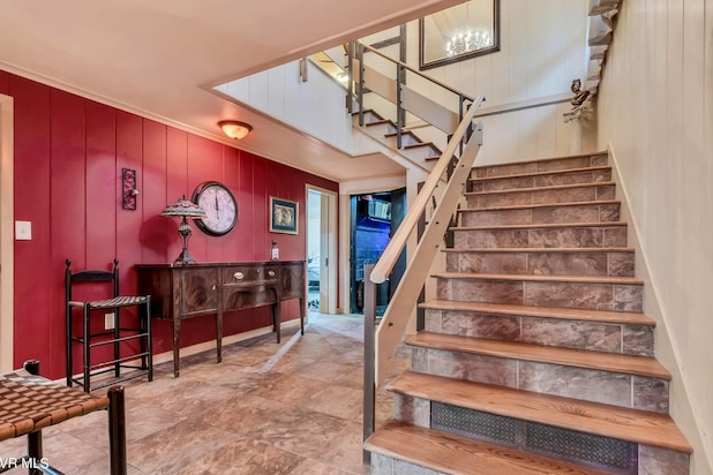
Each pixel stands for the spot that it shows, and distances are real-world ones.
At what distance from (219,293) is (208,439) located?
4.99 feet

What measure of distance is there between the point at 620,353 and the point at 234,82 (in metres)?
3.00

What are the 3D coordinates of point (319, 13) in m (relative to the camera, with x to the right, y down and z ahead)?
(-0.19, -1.14, 1.84)

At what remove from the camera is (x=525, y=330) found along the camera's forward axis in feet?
6.17

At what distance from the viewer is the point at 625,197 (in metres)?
2.31

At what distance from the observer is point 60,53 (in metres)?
2.20

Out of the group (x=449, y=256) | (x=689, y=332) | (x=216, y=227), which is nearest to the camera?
(x=689, y=332)

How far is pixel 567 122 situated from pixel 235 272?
397 centimetres

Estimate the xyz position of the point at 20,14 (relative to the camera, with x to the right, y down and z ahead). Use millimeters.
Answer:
(-1689, -1121, 1825)

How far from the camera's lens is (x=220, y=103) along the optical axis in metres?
2.92

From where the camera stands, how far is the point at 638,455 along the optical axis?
1285 mm

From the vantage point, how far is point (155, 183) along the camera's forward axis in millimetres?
3225

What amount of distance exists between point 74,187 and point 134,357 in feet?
4.38

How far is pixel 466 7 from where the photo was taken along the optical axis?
4.87 metres

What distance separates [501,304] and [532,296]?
18 cm

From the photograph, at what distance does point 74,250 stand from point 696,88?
3.55m

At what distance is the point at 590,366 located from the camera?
4.96 ft

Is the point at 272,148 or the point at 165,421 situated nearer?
the point at 165,421

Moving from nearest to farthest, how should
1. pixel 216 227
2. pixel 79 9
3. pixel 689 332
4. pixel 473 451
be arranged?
pixel 689 332, pixel 473 451, pixel 79 9, pixel 216 227

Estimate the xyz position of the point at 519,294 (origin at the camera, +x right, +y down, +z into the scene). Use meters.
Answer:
(0.96, 0.34, 2.12)

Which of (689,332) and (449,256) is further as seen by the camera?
(449,256)

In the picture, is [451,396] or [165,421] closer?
[451,396]

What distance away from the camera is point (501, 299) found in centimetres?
216
